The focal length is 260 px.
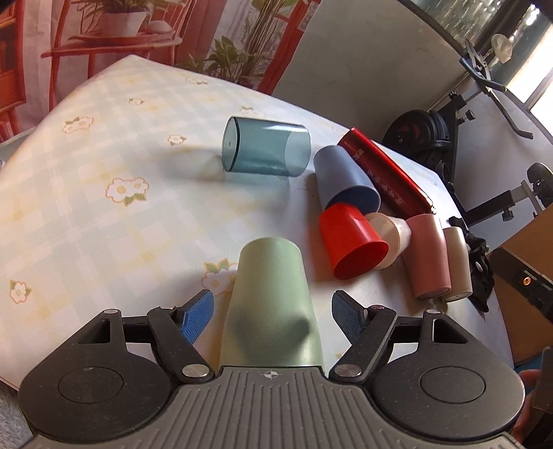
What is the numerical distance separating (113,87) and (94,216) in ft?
0.83

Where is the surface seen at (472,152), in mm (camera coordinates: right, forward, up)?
(1054, 1002, 422)

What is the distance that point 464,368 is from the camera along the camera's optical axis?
0.05 meters

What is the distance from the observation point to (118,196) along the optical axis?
0.21 m

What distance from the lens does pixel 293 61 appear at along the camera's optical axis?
44.22 inches

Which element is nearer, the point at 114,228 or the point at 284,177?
the point at 114,228

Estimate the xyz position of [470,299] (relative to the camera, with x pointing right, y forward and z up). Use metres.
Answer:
(0.352, 0.348, -0.118)

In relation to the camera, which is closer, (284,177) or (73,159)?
(73,159)

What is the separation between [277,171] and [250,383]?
0.26 meters

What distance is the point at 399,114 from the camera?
1.33m

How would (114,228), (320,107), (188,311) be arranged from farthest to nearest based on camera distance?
(320,107), (114,228), (188,311)

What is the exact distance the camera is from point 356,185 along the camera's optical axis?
0.831 feet

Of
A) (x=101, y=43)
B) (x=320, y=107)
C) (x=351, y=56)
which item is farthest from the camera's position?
(x=320, y=107)

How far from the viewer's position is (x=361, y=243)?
222mm

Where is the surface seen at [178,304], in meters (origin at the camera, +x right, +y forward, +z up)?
(-0.072, 0.182, -0.054)

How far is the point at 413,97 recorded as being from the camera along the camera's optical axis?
121.9 centimetres

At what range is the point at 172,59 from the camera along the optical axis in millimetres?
645

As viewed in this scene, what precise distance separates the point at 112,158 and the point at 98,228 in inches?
3.55

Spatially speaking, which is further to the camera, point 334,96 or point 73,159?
point 334,96

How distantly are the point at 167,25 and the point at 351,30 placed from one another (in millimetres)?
931

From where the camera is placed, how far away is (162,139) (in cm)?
27.2

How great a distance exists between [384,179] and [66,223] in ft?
1.30

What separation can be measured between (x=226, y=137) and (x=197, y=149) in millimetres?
40
